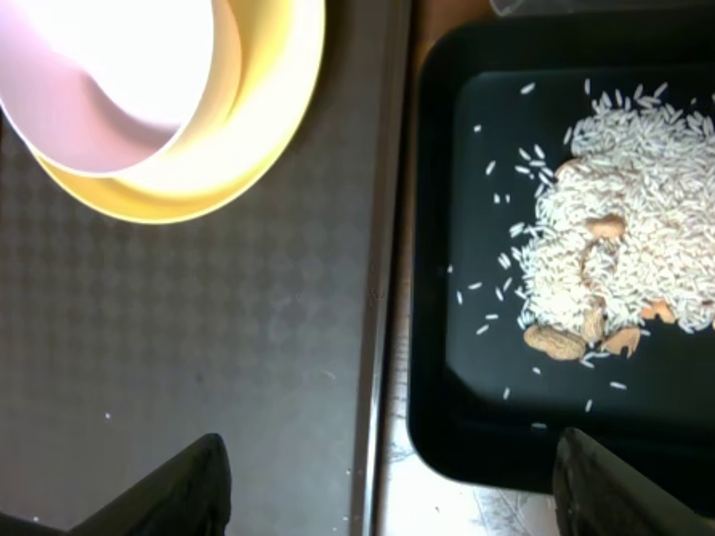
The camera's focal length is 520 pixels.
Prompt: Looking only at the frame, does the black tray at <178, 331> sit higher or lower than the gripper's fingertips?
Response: higher

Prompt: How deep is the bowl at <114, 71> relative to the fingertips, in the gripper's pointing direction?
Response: about 22.4 centimetres

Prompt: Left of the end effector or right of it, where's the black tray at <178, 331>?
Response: left

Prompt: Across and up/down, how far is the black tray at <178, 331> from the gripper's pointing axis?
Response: 11.5 centimetres to the left, 7.3 centimetres down

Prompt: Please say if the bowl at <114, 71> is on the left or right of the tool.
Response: left

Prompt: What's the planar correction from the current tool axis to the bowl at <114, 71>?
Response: 14.3 centimetres to the left, 6.1 centimetres up

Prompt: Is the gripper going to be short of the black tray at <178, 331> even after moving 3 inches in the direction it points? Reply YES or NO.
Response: YES

